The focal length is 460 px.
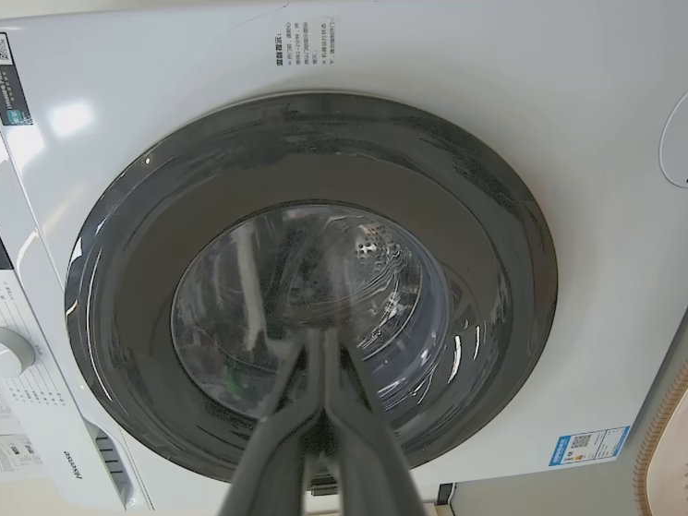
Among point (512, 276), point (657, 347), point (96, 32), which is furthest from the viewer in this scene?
point (657, 347)

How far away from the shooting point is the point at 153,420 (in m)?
0.496

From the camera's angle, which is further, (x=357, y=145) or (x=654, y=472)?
(x=654, y=472)

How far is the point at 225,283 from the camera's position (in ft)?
1.599

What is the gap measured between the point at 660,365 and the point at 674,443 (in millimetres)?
174

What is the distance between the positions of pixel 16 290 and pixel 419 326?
0.450 metres

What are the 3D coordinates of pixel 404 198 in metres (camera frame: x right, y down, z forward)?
(0.054, -0.053, 0.424)

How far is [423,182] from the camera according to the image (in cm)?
41.5

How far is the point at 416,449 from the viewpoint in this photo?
22.34 inches

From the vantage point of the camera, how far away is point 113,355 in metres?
0.448

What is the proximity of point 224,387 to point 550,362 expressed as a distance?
1.344 ft

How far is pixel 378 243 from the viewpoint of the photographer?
50.4 cm

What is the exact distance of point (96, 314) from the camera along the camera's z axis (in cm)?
42.3

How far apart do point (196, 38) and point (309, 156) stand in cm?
12.9

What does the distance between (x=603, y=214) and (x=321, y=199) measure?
0.299 meters

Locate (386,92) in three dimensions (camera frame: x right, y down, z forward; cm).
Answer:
(3.6, -14.1, 40.6)

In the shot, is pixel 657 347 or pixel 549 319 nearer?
pixel 549 319

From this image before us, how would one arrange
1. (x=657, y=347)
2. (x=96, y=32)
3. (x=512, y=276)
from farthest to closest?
1. (x=657, y=347)
2. (x=512, y=276)
3. (x=96, y=32)

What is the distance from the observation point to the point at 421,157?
1.320ft

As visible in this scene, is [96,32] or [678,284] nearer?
[96,32]

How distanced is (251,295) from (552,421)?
0.457m

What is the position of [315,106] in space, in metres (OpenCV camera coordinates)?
(-0.023, -0.119, 0.370)

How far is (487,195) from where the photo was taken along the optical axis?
16.75 inches
